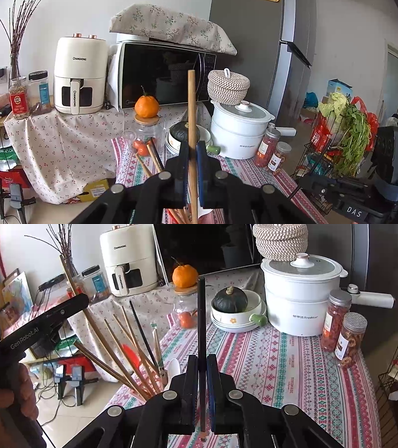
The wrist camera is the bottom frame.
- the dark squash at pixel x=230, y=300 - width: 10.2 cm
- line length the dark squash at pixel x=230, y=300 to the woven basket at pixel x=280, y=238: 22.2 cm
- foreground pick, the dark squash at pixel x=230, y=300 vs the white pot at pixel x=301, y=296: the white pot
